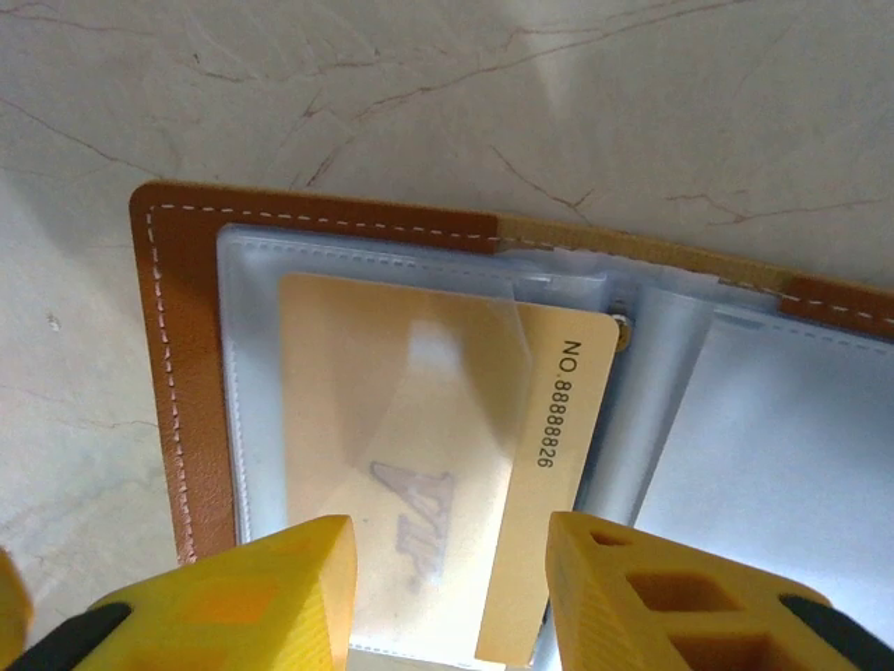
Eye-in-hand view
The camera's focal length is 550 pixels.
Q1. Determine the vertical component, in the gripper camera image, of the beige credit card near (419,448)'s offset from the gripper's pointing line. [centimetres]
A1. Up: 1.2 centimeters

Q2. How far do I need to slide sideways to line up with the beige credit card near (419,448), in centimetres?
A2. Left: 0.5 centimeters

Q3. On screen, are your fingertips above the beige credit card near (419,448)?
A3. No

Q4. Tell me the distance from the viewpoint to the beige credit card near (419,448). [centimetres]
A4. 9.7 centimeters

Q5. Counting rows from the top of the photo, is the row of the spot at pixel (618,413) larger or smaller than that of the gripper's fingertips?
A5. Smaller

